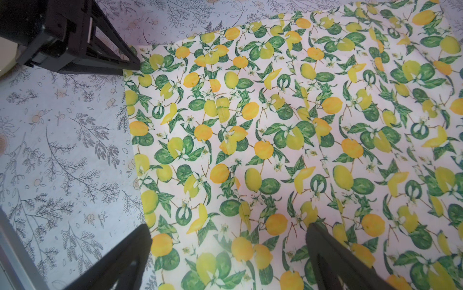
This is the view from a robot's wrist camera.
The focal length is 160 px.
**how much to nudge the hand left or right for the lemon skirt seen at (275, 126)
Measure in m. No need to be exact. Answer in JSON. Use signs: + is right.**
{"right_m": 0.06}

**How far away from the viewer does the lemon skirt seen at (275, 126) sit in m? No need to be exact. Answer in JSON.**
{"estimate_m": 0.21}

